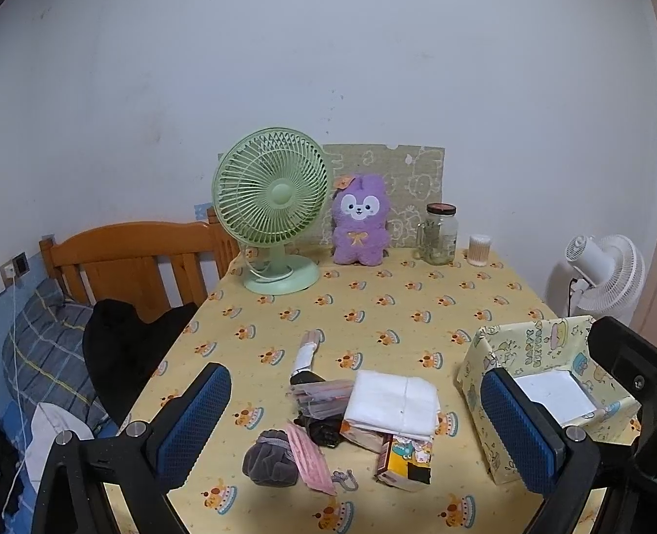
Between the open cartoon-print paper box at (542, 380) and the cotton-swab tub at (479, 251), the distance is 17 inches.
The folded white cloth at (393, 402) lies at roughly 10 inches from the camera.
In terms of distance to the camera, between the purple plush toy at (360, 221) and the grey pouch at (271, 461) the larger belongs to the purple plush toy.
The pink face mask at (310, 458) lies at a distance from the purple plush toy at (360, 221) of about 21 inches.
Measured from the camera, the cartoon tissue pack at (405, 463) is 9 inches away.
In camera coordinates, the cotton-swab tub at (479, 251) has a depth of 26 inches.
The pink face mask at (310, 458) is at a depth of 10 inches.
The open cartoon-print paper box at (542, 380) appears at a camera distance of 12 inches.
